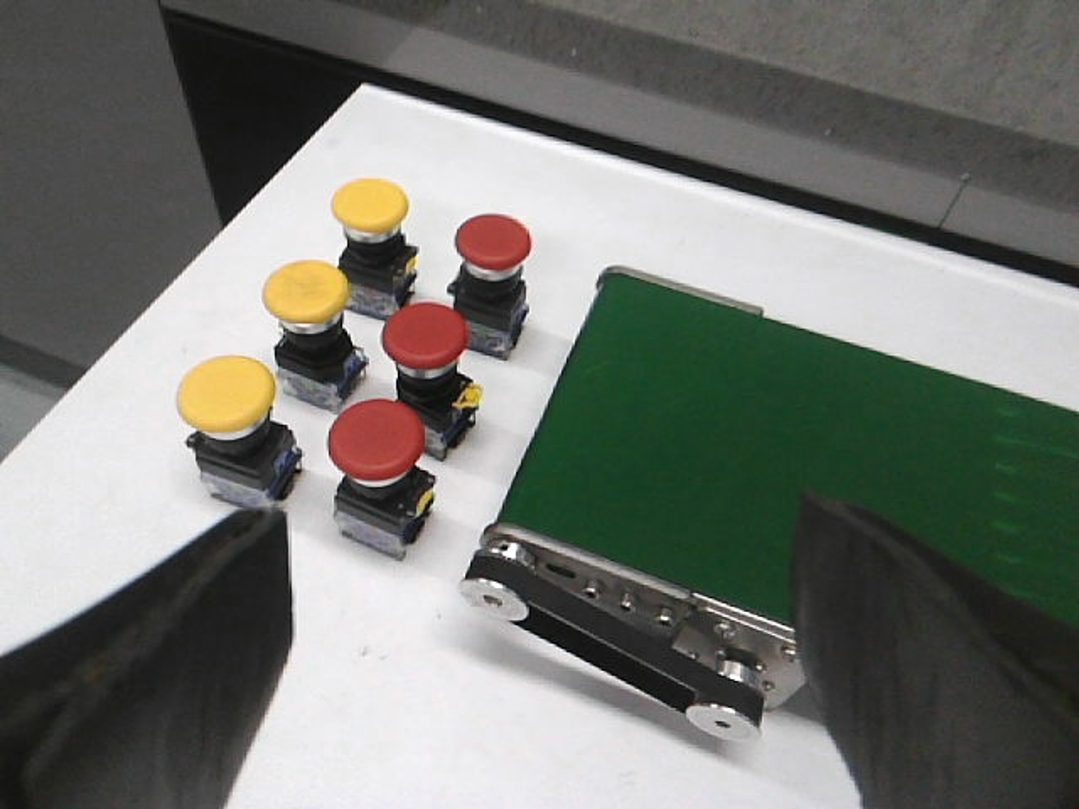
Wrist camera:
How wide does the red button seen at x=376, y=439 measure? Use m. 0.037
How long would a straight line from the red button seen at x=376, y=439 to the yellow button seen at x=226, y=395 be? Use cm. 6.4
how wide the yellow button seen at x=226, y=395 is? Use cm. 3.7
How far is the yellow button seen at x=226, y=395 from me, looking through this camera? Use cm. 33.4
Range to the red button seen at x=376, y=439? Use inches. 12.9
